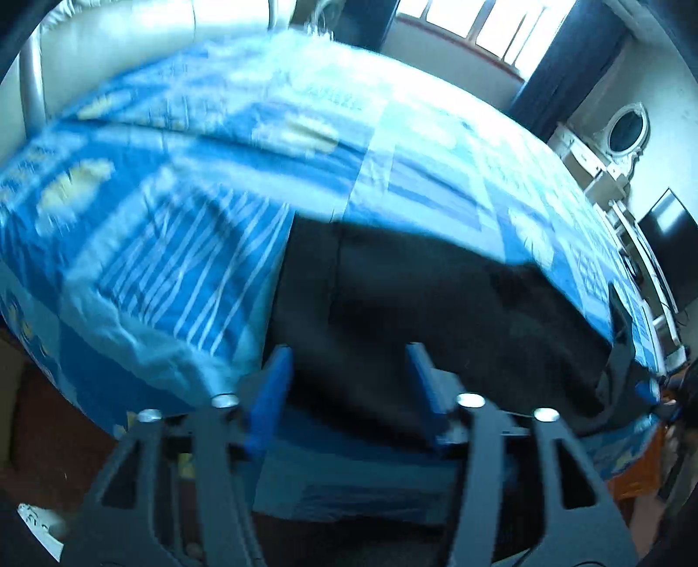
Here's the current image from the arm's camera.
[INFO] point-to-point distance the point at [247, 339]–the bed @ [217, 174]: 7.6 in
[INFO] the bed @ [217, 174] depth estimate: 10.0 in
[INFO] the point at [267, 61] camera distance: 22.0 in
[INFO] distance from camera to the point at [519, 382]: 8.2 in
[INFO] larger camera distance the point at [370, 337] or the point at [214, 207]: The point at [214, 207]
